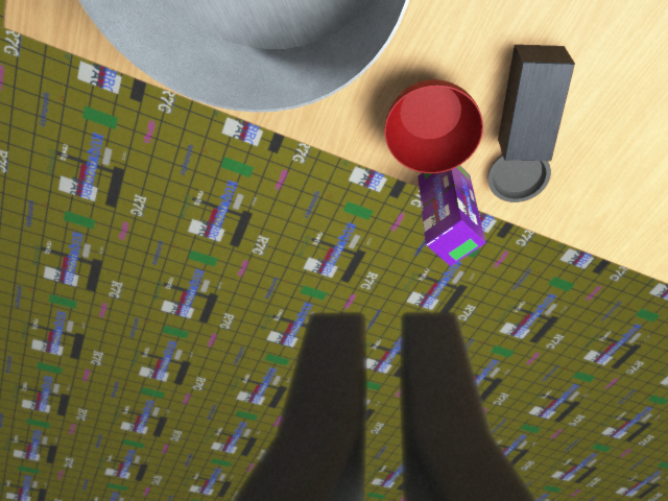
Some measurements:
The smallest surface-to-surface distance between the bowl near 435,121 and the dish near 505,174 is 48 millimetres.
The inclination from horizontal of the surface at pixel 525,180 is 0°.
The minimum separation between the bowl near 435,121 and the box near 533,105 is 26 millimetres.
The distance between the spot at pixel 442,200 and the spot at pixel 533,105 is 117 millimetres.
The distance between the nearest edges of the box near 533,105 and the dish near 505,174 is 5 millimetres.
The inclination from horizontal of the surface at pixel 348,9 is 0°.
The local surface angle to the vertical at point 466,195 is 0°.
